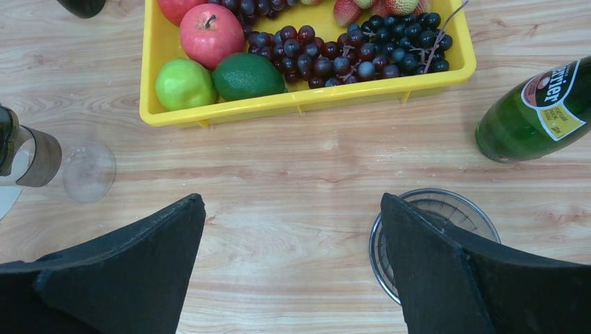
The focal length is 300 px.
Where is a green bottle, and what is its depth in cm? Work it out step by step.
Pixel: (536, 121)
Endpoints: (525, 81), (555, 150)
Size in the image = √((555 − 525)² + (150 − 81)²) = 75 px
True size ≈ 6.6 cm
Distance = focal length × true size / size in the image = 300 × 6.6 / 75 = 26.4 cm
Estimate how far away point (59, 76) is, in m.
0.46
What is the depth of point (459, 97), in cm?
35.5
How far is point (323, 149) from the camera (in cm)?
36.8
